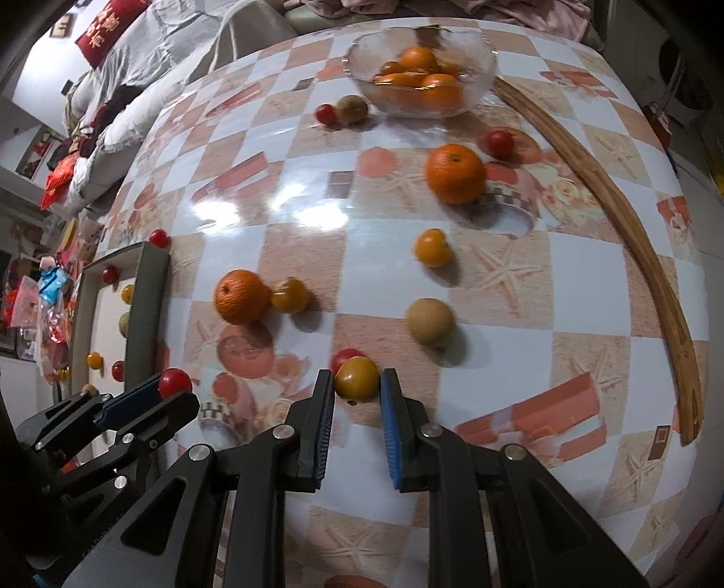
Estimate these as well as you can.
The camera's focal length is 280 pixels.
### Looking at this photo, what's the depth of the point at (342,517)? Tell me briefly.
About 0.140 m.

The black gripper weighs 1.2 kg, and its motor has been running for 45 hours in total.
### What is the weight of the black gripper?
1.2 kg

### What distance separates the point at (346,455) from the camera? Tell me briefly.
0.148 m, roughly.

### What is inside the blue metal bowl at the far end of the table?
The bowl is clear, not blue metal; it holds orange fruit.

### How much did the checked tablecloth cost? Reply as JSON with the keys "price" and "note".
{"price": null, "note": "The photo can't show what the tablecloth cost."}

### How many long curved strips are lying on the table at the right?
Just one.

### Find the distance between the yellow cherry tomato at pixel (356,378) and the camera. Answer in a sentence.
It's roughly 0.114 m from the lens.

### Next, the distance between the point at (383,523) and the yellow cherry tomato at pixel (356,378). Tell me briefly.
0.106 m or so.

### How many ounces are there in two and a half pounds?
Two and a half pounds is 40 ounces.

